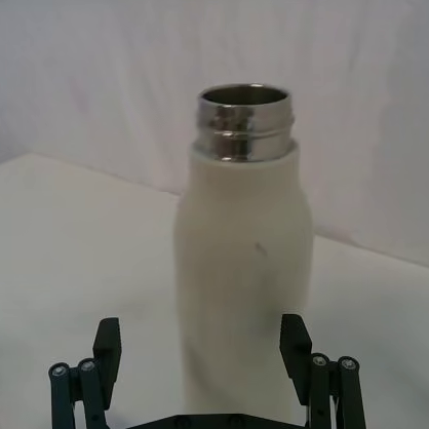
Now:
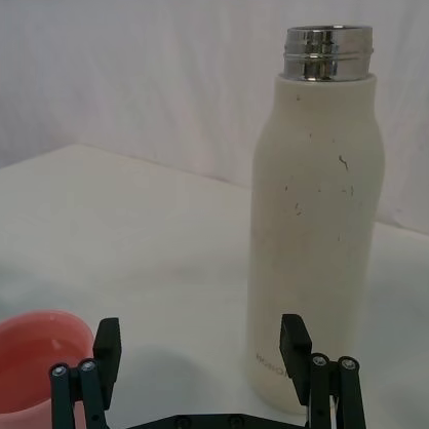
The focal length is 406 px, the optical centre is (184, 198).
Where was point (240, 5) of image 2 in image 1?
[186, 17]
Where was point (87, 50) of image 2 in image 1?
[34, 59]
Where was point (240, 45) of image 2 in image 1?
[189, 59]
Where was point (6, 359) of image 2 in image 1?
out of view
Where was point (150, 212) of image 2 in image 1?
[101, 236]
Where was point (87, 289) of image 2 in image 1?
[27, 334]
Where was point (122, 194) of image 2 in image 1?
[74, 214]
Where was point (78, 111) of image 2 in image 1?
[30, 121]
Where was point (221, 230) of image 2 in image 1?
[173, 255]
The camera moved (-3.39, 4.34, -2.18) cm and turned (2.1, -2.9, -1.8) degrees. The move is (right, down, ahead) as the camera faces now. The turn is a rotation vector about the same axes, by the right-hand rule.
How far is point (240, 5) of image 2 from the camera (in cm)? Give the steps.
In image 1: (186, 17)
Lens distortion: small
With the camera's turn undone = (186, 17) rotated by (-2.1, 2.9, 1.8) degrees = (212, 35)
Disparity in y = 35 - 5 = 30 px
Pixels from centre = 35 - 198 = -163 px
Depth = (focal length * move down - pixels from centre * move ahead) / disparity = (406 * 4.34 - (-163) * (-2.18)) / 30 = (1762.04 - 355.34) / 30 = 1406.7 / 30 = 46.9 cm
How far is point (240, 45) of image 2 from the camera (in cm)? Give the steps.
In image 1: (189, 59)
Lens distortion: small
With the camera's turn undone = (189, 59) rotated by (-2.1, 2.9, 1.8) degrees = (213, 76)
Disparity in y = 76 - 45 = 31 px
Pixels from centre = 76 - 198 = -122 px
Depth = (focal length * move down - pixels from centre * move ahead) / disparity = (406 * 4.34 - (-122) * (-2.18)) / 31 = (1762.04 - 265.96) / 31 = 1496.08 / 31 = 48.3 cm
